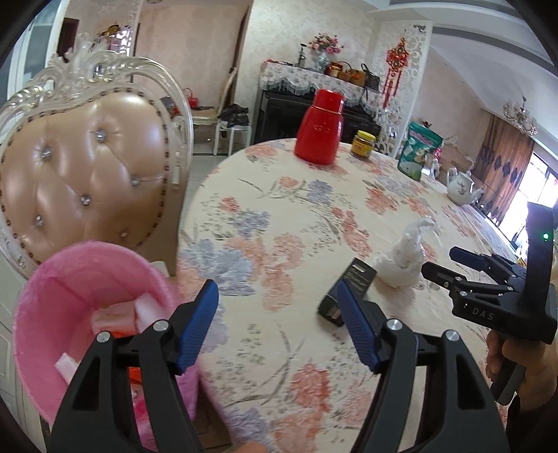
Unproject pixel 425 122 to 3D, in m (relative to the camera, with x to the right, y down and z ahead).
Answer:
(2.730, -1.972, 2.905)

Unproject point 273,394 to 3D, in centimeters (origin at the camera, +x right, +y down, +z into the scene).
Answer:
(-0.4, 15.7, 16.1)

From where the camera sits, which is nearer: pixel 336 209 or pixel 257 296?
pixel 257 296

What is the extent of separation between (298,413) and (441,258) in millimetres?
444

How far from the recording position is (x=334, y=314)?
0.229 metres

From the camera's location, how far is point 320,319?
238 mm

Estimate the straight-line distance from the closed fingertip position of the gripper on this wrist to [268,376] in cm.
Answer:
11.9

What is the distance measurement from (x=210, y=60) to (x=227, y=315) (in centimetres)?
398.5

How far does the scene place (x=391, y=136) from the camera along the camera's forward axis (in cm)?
229.6

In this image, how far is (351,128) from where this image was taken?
233.6 cm

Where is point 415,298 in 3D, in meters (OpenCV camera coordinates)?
(0.224, 0.112, 0.286)

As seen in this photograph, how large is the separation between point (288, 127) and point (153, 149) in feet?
6.851

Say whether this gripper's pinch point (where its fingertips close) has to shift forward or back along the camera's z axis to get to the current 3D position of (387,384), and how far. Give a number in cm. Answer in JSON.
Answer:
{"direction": "back", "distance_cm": 8.3}

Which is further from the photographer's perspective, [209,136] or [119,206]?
[209,136]

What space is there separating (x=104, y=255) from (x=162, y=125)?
1.010ft

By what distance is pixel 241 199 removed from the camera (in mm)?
402

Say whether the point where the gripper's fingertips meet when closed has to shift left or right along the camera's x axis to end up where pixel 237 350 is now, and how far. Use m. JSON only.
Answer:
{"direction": "left", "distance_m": 0.041}

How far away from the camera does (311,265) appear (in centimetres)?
30.6

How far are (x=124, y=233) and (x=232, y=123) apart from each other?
80.64 inches

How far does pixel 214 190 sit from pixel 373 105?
2.791 meters

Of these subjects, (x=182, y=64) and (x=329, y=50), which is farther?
(x=182, y=64)

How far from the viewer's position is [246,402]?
15.0 cm

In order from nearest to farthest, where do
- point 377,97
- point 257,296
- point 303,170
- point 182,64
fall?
point 257,296 → point 303,170 → point 377,97 → point 182,64

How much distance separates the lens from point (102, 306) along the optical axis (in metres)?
0.236

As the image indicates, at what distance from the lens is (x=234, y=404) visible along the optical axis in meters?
0.146

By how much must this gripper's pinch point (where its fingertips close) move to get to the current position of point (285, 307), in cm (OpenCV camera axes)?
(1.0, 5.9, 11.4)

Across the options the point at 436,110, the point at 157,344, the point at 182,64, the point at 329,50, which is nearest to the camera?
the point at 157,344
